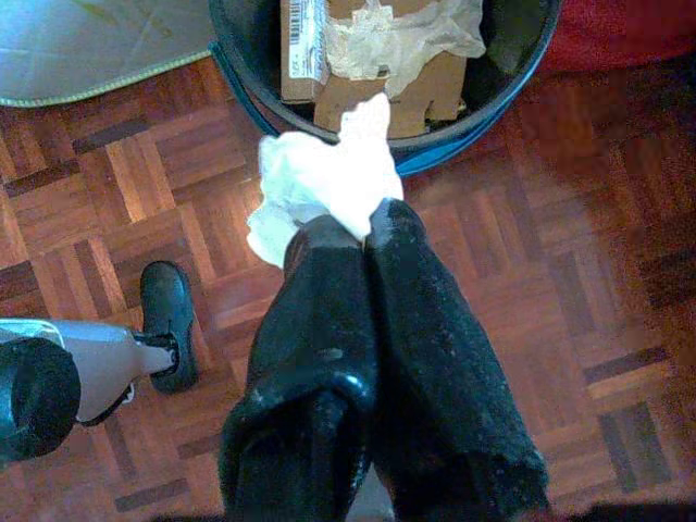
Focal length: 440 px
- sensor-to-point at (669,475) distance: 63.9 cm.
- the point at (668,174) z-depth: 60.8 cm.
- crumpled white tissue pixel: (321,179)
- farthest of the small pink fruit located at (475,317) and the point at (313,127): Not in this picture.
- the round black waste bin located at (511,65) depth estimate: 39.3 cm.
